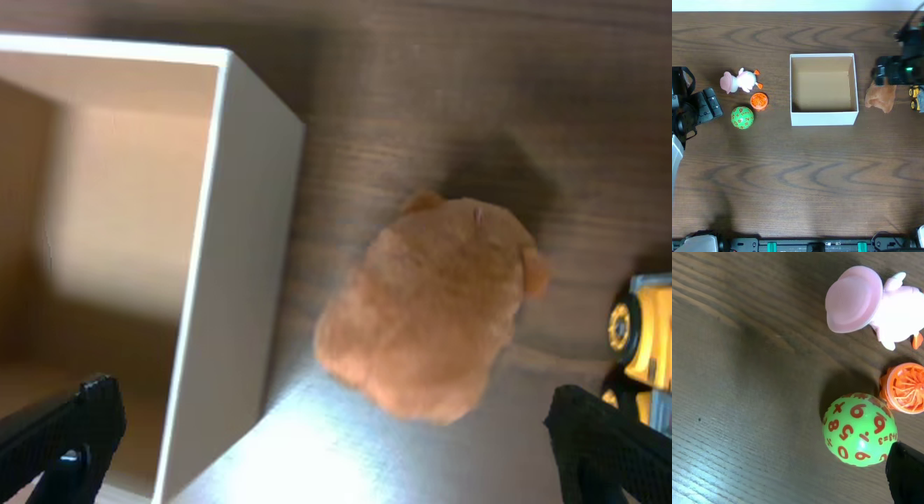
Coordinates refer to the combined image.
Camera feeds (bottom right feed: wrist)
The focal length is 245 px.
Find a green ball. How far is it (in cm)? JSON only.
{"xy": [859, 430], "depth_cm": 19.9}
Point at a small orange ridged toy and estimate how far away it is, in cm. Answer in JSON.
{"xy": [908, 386], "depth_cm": 24.4}
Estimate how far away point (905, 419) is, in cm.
26.7
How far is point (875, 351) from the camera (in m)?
0.27
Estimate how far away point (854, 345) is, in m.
0.27
